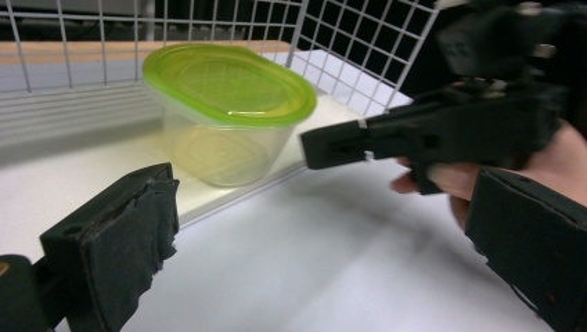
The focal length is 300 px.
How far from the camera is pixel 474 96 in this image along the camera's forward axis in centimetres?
15.8

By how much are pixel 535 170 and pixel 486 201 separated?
11.4cm

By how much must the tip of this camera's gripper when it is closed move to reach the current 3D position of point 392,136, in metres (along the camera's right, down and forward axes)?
(0.046, -0.024, 0.054)

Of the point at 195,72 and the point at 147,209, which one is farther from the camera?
the point at 195,72

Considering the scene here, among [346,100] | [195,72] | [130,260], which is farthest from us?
[346,100]

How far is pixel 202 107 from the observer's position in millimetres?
159

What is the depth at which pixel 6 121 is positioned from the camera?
7.46 inches

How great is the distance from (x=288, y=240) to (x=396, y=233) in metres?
0.093

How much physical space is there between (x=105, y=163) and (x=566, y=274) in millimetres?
216

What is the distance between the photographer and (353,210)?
24.4 centimetres

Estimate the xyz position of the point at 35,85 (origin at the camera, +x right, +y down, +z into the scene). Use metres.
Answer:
(-0.195, -0.062, 0.226)

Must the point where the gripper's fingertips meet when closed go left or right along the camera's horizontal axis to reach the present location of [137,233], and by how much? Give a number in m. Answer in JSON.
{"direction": "left", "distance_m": 0.045}

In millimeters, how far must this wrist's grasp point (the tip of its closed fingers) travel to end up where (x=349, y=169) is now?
182

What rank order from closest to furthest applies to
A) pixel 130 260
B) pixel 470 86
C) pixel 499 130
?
pixel 130 260 → pixel 499 130 → pixel 470 86

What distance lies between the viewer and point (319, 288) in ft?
0.589

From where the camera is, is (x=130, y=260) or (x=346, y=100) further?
(x=346, y=100)

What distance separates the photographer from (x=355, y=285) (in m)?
0.189

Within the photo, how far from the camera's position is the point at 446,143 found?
15.4 centimetres

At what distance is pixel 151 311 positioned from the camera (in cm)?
14.3

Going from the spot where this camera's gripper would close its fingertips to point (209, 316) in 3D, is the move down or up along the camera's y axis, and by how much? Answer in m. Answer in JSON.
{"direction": "down", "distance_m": 0.067}

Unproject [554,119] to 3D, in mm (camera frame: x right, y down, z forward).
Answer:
(127, -23, 145)

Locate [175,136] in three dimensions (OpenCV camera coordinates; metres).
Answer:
(-0.072, -0.018, 0.183)

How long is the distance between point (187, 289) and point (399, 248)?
15.2cm

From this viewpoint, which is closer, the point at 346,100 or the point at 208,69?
the point at 208,69

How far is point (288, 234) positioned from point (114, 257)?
0.151 m

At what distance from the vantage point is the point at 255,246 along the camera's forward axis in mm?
189

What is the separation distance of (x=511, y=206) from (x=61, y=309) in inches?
3.97
